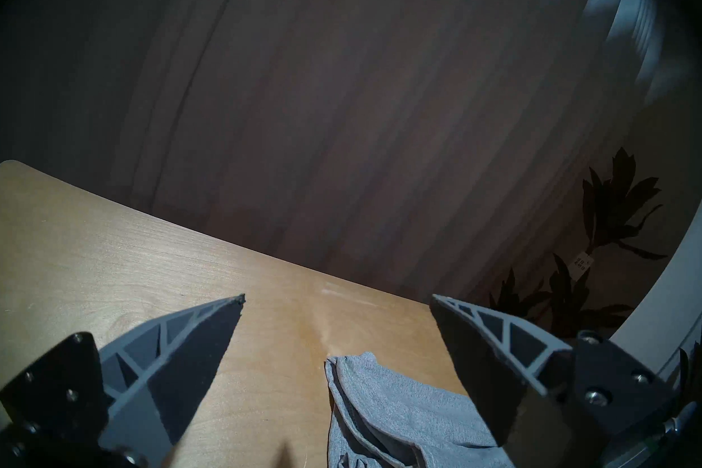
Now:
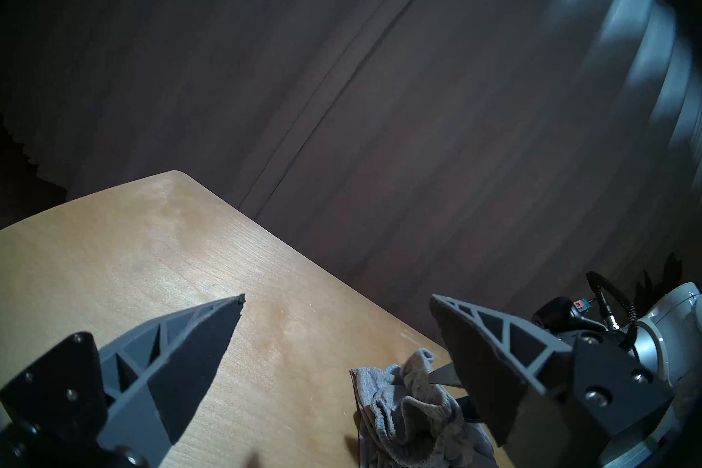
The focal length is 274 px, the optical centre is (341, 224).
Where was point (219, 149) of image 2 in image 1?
[94, 115]
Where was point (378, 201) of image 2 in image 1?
[293, 137]
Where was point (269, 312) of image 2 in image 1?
[108, 326]
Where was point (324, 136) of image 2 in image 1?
[210, 69]
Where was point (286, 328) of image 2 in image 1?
hidden
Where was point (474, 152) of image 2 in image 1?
[392, 62]
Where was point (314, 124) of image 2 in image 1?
[195, 57]
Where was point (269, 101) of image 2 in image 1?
[136, 42]
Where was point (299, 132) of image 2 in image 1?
[179, 71]
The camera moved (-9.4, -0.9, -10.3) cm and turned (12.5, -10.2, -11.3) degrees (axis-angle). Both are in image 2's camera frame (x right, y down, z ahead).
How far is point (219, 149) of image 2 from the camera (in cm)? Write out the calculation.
Match in image 1: (94, 115)
Lens distortion: too large to triangulate
Depth by eye ≈ 95.2 cm
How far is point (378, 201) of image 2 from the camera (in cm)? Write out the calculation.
Match in image 1: (293, 137)
Lens distortion: small
Without the rotation = (293, 137) rotated by (-12.5, 10.2, 11.3) degrees = (354, 197)
Disparity in x = 354 - 378 = -24 px
Pixels from centre = 354 - 341 = 13 px
Depth = (focal length · move right - pixels from centre · move ahead) / disparity = (274 · (-9.4) - 13 · (-10.3)) / (-24) = (-2575.6 - (-133.9)) / (-24) = -2441.7 / (-24) = 101.7 cm
